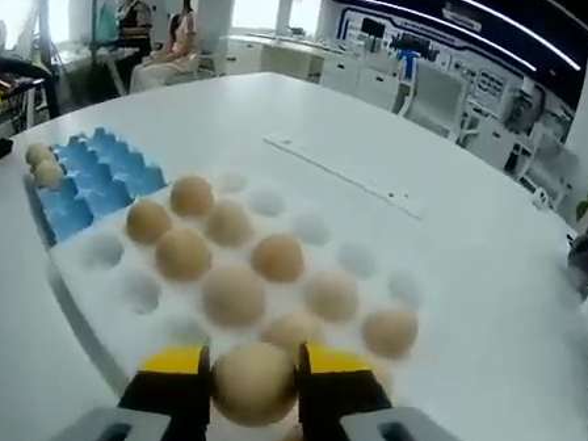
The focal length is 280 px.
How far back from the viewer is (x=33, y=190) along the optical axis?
0.251 m

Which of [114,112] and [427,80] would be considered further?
[427,80]

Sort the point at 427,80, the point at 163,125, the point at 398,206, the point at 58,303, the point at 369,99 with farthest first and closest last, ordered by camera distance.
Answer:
the point at 369,99 > the point at 427,80 > the point at 163,125 > the point at 398,206 > the point at 58,303

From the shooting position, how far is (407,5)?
490.5 cm

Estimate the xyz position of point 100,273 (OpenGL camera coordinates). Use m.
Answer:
(-0.147, -0.042, -0.171)

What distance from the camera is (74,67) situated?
125.4 centimetres

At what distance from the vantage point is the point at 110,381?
0.136 metres

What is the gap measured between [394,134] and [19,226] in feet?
2.598

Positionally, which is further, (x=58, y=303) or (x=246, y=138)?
(x=246, y=138)

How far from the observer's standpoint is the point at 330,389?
0.245ft

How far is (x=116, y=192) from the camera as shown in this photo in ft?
0.819

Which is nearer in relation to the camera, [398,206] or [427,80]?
[398,206]

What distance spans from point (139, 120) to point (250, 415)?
0.557 metres

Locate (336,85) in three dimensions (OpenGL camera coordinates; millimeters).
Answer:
(457, 1319, -2489)

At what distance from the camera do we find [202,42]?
1887 millimetres

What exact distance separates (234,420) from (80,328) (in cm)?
15.9

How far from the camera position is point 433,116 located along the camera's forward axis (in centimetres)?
164.6

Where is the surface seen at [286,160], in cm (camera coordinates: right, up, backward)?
(-1.0, 9.4, -42.8)

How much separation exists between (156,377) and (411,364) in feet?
0.673

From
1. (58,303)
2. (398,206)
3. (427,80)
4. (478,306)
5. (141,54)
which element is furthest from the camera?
(141,54)

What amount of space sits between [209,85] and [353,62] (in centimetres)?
207.8

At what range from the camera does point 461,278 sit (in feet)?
0.973

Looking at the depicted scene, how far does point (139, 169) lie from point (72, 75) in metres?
1.995
